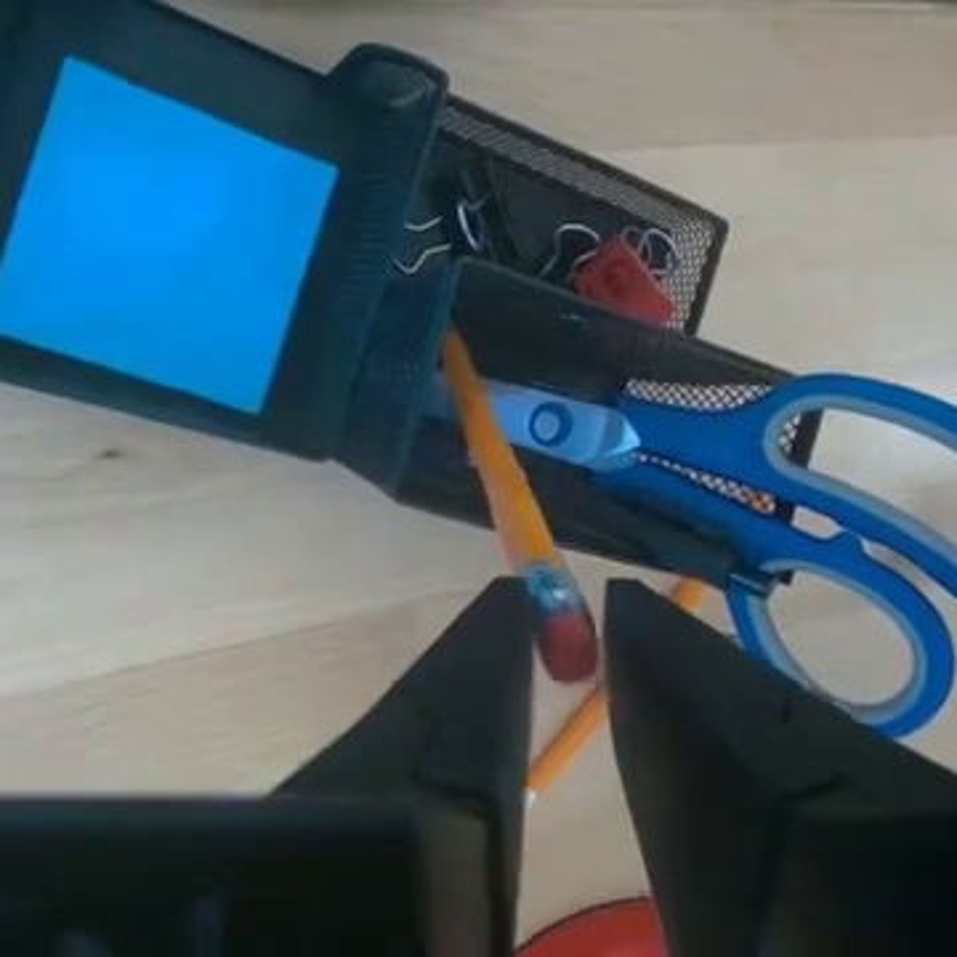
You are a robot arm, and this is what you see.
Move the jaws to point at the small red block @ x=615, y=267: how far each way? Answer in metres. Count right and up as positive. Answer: [0.036, 0.022]
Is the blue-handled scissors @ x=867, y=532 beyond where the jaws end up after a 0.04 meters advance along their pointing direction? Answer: yep
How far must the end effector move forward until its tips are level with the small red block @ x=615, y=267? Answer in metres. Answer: 0.192
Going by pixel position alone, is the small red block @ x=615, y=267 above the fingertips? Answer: yep
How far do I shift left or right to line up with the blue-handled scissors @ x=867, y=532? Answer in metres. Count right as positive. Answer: 0.074
